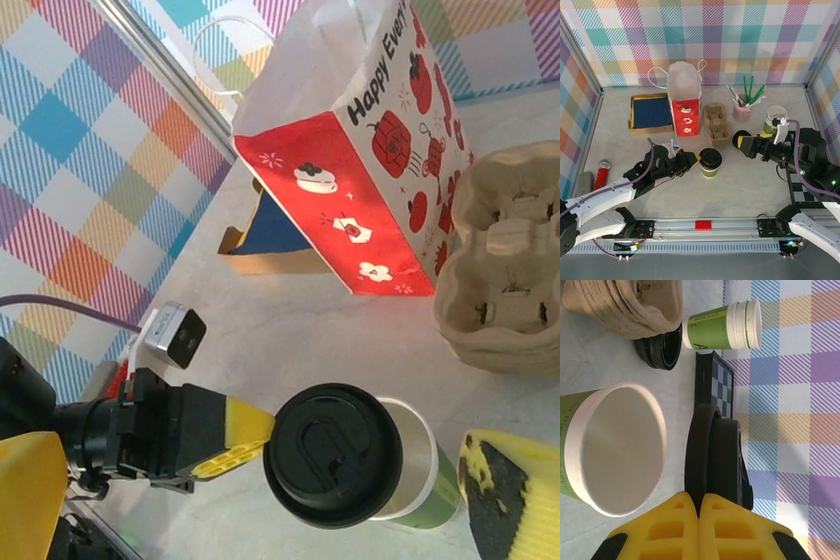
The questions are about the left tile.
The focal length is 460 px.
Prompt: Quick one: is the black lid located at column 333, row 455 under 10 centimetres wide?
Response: Yes.

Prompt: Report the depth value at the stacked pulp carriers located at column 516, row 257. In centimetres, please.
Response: 38 centimetres.

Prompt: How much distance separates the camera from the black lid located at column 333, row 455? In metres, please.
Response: 0.27 metres.

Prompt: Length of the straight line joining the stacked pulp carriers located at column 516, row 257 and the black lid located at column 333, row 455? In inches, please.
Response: 9 inches.

